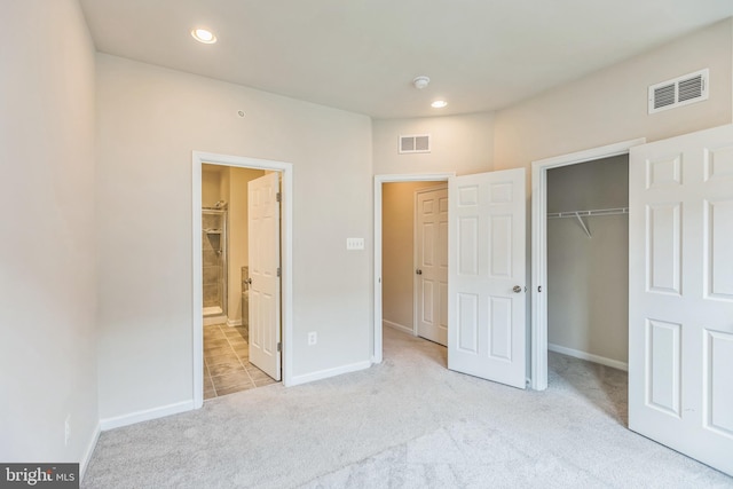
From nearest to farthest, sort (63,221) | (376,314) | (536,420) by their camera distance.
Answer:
(63,221) < (536,420) < (376,314)

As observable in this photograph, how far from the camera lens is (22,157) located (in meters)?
1.26

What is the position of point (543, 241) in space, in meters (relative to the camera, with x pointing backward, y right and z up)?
(-3.12, 1.61, 0.03)

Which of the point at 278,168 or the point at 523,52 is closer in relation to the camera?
the point at 523,52

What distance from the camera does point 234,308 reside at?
5293 mm

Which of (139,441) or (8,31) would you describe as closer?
(8,31)

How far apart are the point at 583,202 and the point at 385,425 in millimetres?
3239

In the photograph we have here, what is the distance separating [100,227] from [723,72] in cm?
416

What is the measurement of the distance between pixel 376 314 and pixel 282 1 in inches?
113

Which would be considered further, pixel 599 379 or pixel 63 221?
pixel 599 379

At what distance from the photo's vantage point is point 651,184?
90.1 inches

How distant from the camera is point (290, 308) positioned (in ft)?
10.5

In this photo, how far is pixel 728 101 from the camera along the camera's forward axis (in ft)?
6.80

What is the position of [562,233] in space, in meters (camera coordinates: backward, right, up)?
(-4.08, 2.33, 0.14)

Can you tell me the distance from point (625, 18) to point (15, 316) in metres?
3.35

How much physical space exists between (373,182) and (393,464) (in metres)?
2.60

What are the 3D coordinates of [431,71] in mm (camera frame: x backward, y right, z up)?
(-2715, 511, 1366)

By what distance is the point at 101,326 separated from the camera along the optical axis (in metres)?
2.42

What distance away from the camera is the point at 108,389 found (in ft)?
8.04

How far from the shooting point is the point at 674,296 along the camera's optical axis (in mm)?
2184

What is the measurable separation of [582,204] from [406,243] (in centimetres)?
224

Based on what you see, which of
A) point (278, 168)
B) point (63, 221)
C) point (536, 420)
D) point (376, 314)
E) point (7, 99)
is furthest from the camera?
point (376, 314)

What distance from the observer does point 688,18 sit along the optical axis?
2074 millimetres
